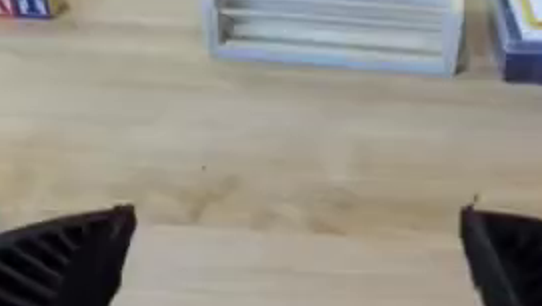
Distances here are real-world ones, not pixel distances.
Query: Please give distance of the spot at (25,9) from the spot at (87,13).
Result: My estimate is 1.9 inches.
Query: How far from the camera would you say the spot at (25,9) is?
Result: Maybe 23.6 inches.
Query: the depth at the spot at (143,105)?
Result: Estimated at 19.9 inches.
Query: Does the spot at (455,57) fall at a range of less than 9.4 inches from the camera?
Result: No.
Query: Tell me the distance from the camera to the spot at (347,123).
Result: Somewhere near 19.0 inches.
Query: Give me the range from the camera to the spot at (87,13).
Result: Around 24.0 inches.
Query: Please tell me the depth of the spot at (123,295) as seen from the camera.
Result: Estimated at 14.8 inches.
